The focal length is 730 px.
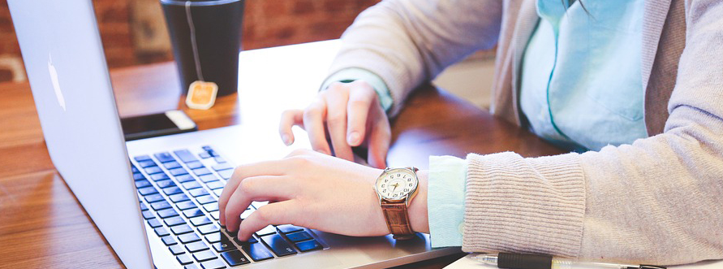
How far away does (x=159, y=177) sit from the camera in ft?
2.78

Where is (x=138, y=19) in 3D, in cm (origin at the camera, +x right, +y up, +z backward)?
(-69, 36, -227)

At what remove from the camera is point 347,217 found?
0.66 metres

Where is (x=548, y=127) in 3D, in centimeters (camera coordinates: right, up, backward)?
(25, 1, -97)

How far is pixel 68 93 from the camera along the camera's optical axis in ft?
2.13

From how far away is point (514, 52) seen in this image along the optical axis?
1059mm

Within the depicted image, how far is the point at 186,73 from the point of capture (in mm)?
1153

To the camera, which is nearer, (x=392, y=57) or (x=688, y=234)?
(x=688, y=234)

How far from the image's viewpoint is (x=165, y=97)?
1.15 meters

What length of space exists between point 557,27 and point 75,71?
615 millimetres

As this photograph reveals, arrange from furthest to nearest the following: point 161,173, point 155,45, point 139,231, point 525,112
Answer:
point 155,45 → point 525,112 → point 161,173 → point 139,231

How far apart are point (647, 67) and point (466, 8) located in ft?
1.37

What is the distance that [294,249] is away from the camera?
66cm

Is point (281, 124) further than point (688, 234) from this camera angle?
Yes

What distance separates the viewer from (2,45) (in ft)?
7.07

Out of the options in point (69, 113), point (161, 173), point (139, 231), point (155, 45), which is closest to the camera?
point (139, 231)

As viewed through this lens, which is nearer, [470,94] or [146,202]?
[146,202]

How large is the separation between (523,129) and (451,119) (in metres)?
0.10

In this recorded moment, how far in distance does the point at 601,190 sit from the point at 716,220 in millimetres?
101

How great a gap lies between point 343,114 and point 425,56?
31 centimetres

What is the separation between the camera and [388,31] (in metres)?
1.14

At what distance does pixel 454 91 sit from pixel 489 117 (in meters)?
1.76

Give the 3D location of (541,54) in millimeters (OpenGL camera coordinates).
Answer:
(251, 112, -1019)
